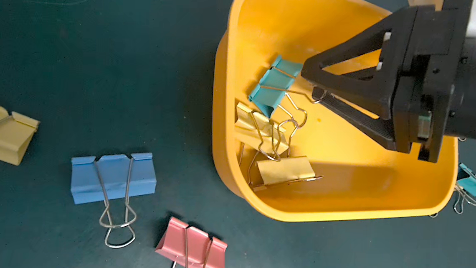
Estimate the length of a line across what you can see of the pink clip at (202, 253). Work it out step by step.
Physical span ≈ 5.1 cm
Edges: (164, 234), (224, 264)
Span in pixels = √((224 - 164)² + (264 - 234)²) = 67 px
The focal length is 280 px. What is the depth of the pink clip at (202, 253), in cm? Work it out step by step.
Distance = focal length × physical span / span in pixels = 280 × 5.1 / 67 = 21.3 cm
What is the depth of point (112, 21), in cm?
20.4
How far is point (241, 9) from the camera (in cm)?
19.7
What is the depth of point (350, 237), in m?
0.292
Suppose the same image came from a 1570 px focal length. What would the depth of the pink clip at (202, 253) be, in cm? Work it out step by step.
Distance = focal length × physical span / span in pixels = 1570 × 5.1 / 67 = 119.5 cm
